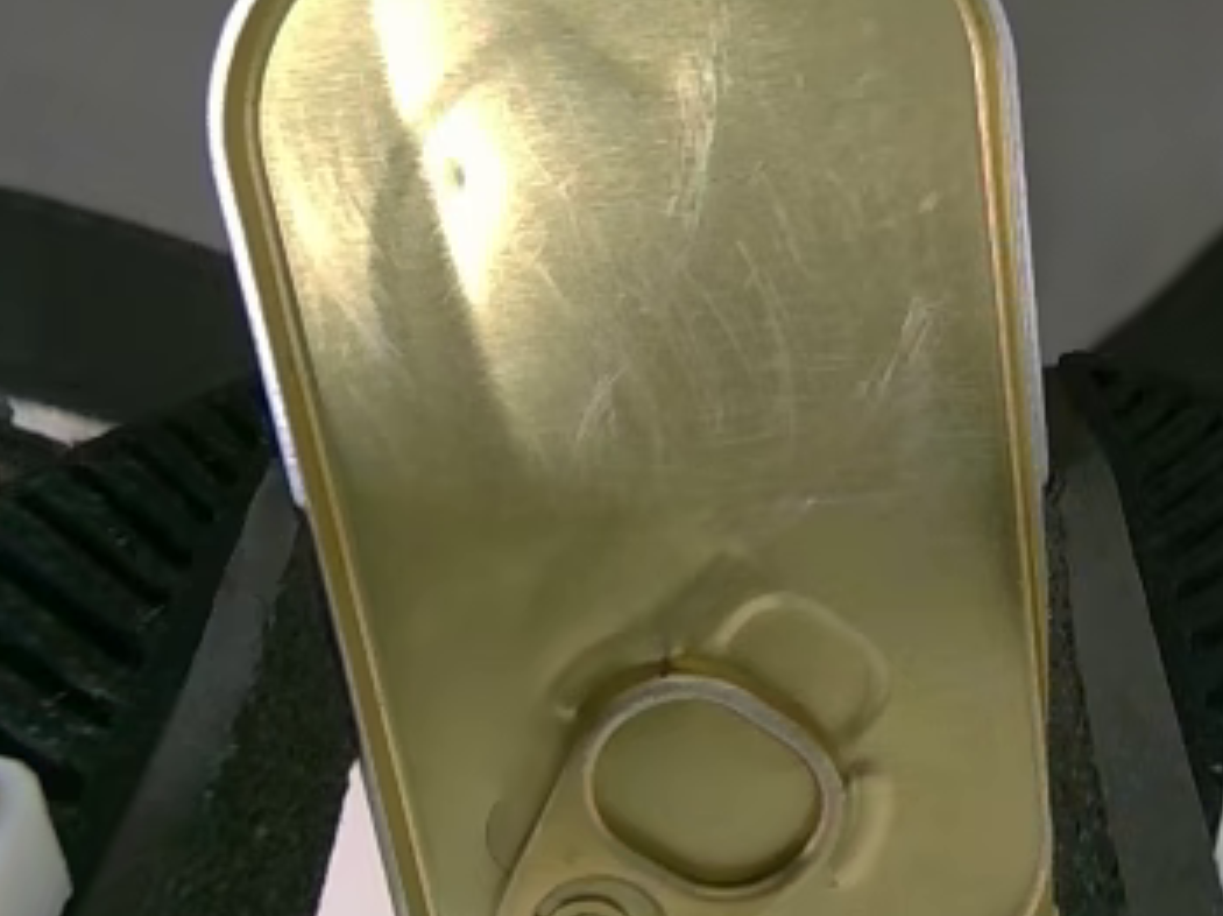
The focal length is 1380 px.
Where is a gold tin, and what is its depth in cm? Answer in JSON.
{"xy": [616, 148], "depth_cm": 9.8}
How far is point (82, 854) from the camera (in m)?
0.069
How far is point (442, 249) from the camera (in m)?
0.098
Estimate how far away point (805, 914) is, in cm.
10.7
